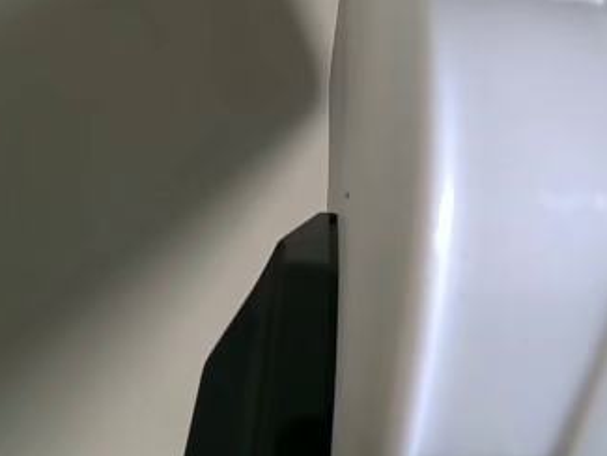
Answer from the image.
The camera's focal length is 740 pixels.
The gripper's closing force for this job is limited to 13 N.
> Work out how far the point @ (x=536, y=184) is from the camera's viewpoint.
Maybe 60 millimetres.
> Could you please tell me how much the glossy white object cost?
I'm sorry, but its price can't be told from the photo.
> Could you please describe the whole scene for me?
This is a close-up view with a glossy white surface with a rounded edge filling the right side. A dark, angular shape rises from the bottom beside it, and the plain beige-grey background on the left has a broad soft shadow across it.
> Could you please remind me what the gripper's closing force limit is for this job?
The closing force limit is 13 N.
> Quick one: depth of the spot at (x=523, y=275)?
62 millimetres from the camera.
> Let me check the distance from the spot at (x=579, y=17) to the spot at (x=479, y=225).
Estimated: 24 millimetres.
